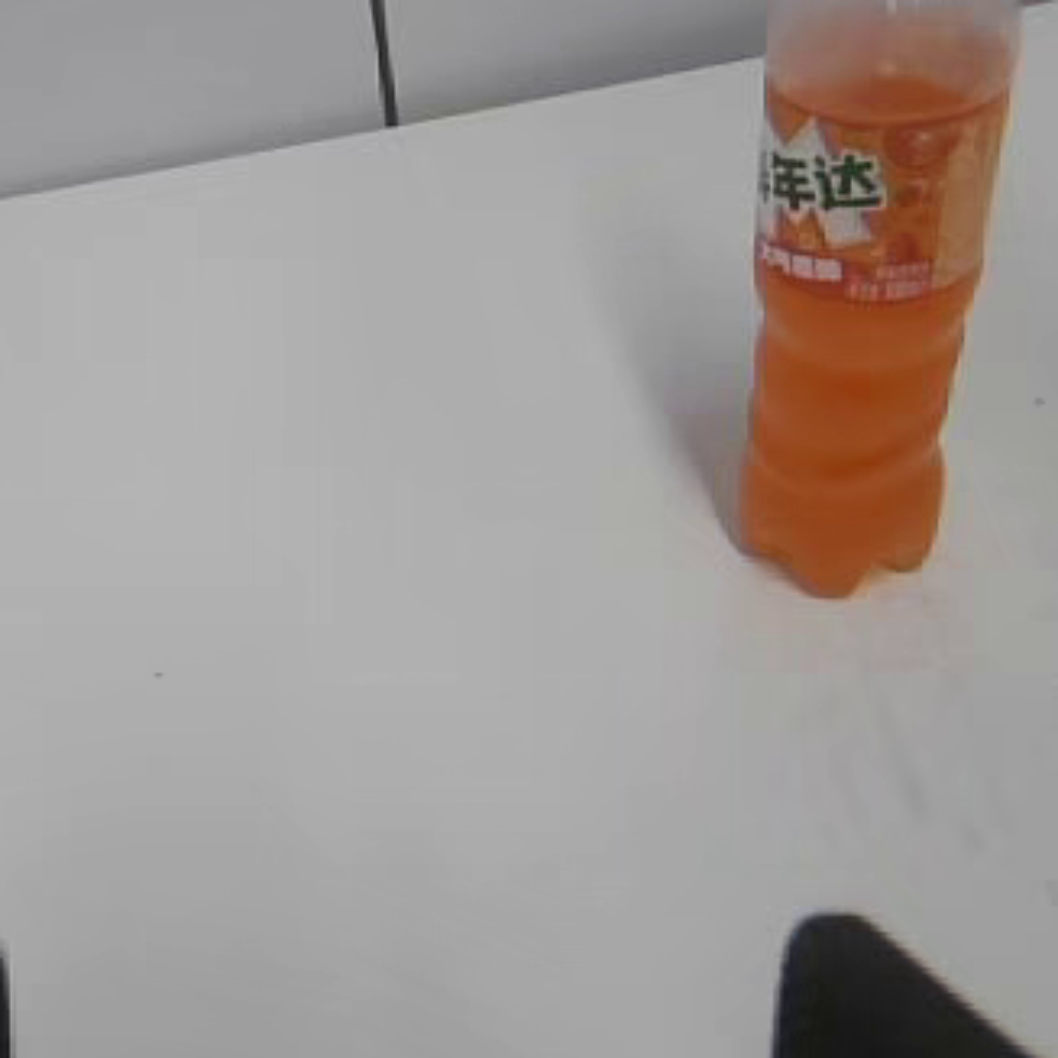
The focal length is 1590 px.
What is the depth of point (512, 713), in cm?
47.6
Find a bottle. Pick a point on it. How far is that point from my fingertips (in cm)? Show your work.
Where the fingertips would meet: pixel (389, 1038), depth ~ 12.0 cm
Bottle: pixel (871, 234), depth ~ 39.9 cm
Forward = object depth - fingertip depth = 39.9 - 12.0 = 27.9 cm
Right of the fingertips ~ 12.7 cm
Down from the fingertips ~ -11.9 cm
Distance = sqrt(forward**2 + right**2 + down**2) = sqrt(27.9**2 + 12.7**2 + (-11.9)**2) = 32.9 cm
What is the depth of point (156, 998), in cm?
42.3
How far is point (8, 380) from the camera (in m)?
0.633
